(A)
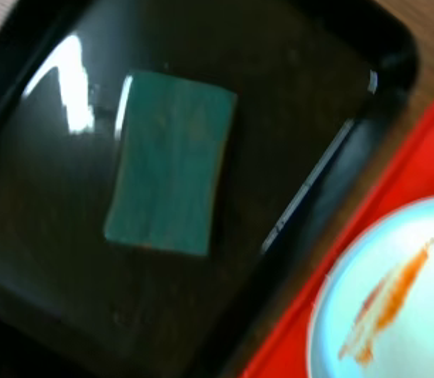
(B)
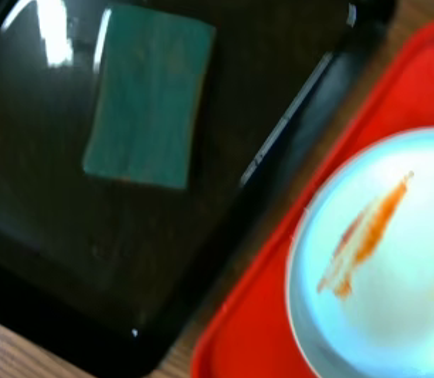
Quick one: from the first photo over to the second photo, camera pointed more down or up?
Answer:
down
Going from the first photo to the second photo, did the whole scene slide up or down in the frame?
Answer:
up
